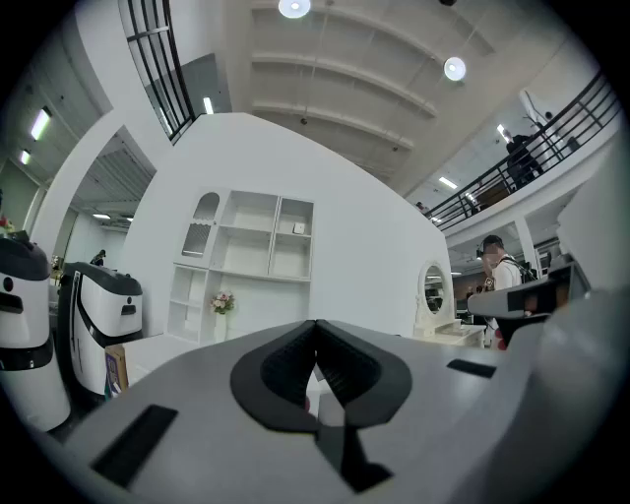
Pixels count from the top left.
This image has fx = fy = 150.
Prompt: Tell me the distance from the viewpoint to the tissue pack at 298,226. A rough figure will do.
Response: It's 1.1 m away.

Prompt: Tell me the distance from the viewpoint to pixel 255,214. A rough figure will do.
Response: It's 1.3 m away.

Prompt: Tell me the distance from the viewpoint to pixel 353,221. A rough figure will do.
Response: It's 1.5 m away.

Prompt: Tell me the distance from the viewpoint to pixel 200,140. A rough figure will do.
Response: It's 1.4 m away.

